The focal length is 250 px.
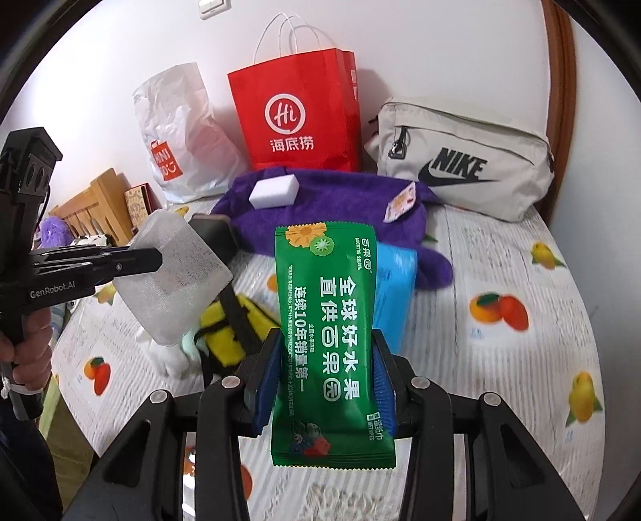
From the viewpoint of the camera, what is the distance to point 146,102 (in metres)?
0.31

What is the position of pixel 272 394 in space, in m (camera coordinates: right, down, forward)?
(-0.021, 0.047, 0.086)

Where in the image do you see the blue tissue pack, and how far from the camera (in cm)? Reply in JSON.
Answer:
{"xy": [395, 293], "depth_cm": 20.0}

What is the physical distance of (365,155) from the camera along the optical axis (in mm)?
499

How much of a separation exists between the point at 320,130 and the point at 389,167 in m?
0.14

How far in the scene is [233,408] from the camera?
0.07 metres

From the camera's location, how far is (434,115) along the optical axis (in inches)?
12.98

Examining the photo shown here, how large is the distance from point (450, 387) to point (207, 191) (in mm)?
564

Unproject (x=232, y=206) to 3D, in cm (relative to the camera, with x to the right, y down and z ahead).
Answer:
(-17.0, -12.0, 41.5)

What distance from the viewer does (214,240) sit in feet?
1.00

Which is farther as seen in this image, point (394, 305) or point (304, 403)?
point (394, 305)

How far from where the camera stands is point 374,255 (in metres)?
0.12

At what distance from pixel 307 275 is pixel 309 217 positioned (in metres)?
0.29

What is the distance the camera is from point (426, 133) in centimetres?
34.5

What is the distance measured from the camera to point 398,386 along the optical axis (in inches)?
2.96

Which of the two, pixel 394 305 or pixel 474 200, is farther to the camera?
pixel 474 200

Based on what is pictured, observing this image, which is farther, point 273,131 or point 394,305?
point 273,131

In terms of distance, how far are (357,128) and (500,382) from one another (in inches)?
19.48
